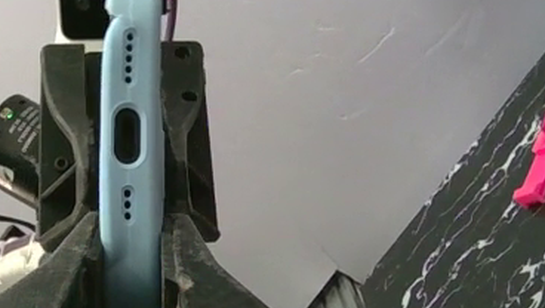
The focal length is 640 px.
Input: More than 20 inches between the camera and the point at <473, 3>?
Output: yes
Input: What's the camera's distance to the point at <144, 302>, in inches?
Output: 4.8
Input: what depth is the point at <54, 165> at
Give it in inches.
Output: 10.9
